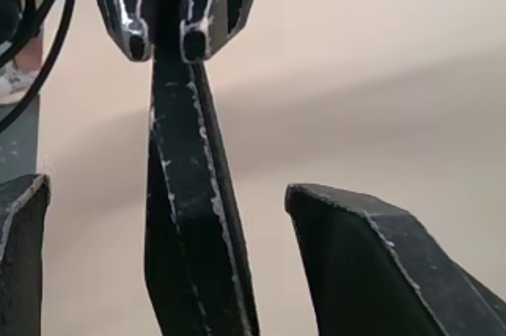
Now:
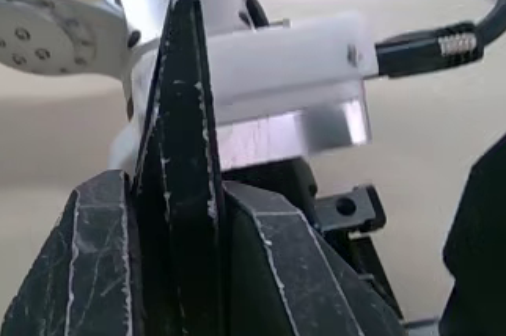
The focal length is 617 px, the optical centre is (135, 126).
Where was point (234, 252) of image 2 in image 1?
on the gripper
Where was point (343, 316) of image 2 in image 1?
on the gripper
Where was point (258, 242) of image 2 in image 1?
on the gripper
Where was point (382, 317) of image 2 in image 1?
on the gripper
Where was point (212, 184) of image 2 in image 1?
on the gripper
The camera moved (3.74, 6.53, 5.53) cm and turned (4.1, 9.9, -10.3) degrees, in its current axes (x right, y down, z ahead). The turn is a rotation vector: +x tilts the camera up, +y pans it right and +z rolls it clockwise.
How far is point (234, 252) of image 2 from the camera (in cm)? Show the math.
In image 1: it moves with the camera, so can't triangulate
Depth by eye ≈ 8.1 cm
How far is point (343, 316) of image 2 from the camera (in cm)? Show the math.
In image 1: it moves with the camera, so can't triangulate
Depth by eye ≈ 6.3 cm
